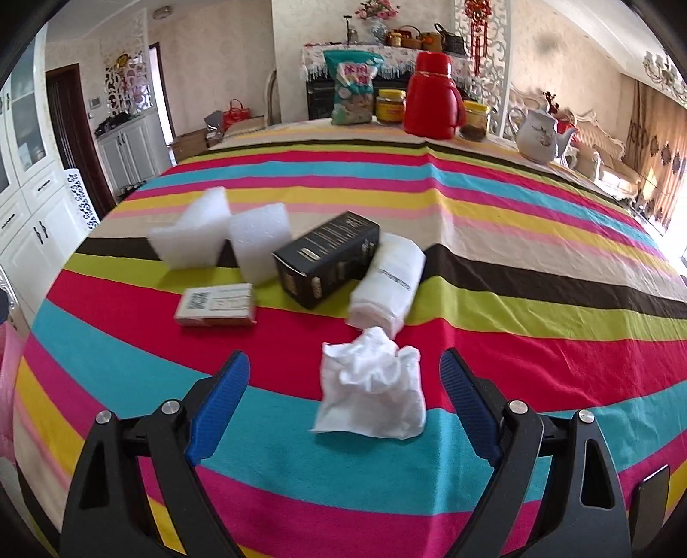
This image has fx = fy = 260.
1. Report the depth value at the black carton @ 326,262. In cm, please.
18.8
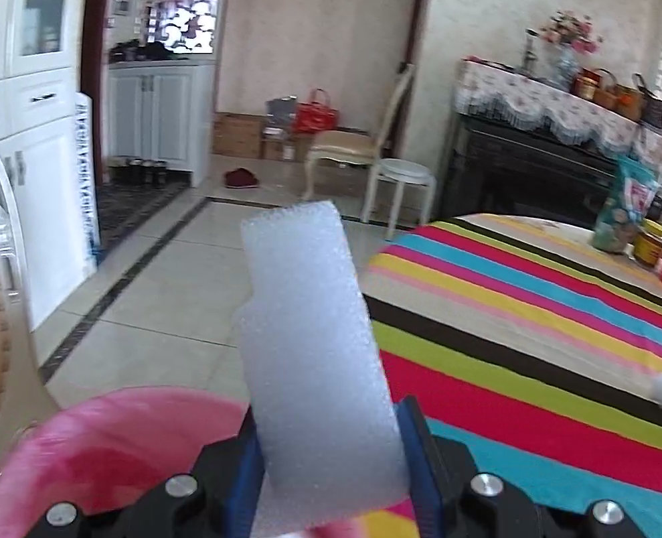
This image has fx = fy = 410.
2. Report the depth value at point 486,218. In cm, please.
85.6
